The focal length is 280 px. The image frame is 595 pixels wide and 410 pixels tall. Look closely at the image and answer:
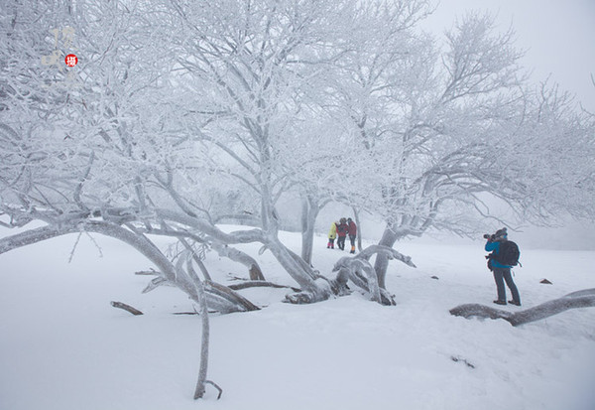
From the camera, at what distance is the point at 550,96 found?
5199 millimetres

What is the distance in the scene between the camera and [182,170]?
9.89 feet

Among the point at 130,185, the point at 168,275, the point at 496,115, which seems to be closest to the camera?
the point at 130,185

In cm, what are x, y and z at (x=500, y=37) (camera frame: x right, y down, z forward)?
(475, -393, 657)

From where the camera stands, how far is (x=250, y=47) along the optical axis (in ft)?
15.5

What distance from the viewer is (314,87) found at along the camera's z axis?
5672mm

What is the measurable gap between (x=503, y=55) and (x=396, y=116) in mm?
2783

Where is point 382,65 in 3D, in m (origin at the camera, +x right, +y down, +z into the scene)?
(1.99, -3.28, 6.58)

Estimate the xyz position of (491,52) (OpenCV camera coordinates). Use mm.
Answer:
(4571, -3601, 6605)

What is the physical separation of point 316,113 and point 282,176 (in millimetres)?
1970

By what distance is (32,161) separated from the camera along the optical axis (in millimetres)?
2818

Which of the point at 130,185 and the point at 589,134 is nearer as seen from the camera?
the point at 130,185

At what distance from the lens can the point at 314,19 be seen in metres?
4.61

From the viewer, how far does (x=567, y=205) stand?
5.28 m

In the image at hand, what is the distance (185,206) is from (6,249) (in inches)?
76.0

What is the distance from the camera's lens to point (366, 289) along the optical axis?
6.50m

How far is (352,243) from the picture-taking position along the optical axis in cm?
1213

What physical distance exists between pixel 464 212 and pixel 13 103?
894 centimetres

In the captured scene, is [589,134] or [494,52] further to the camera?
[494,52]

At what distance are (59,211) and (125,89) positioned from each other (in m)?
1.50

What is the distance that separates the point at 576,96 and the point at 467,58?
2415 millimetres

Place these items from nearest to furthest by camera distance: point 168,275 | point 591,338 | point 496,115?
point 168,275
point 591,338
point 496,115

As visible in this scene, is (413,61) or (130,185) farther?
(413,61)
